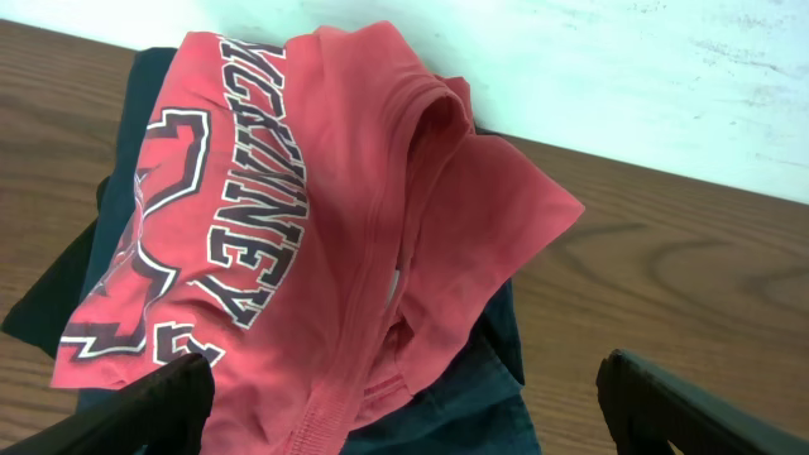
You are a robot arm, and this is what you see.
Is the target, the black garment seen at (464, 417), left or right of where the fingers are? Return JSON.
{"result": "right"}

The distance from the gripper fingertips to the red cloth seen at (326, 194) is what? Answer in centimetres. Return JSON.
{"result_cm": 14.7}

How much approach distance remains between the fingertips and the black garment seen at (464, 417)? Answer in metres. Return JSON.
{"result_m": 0.077}

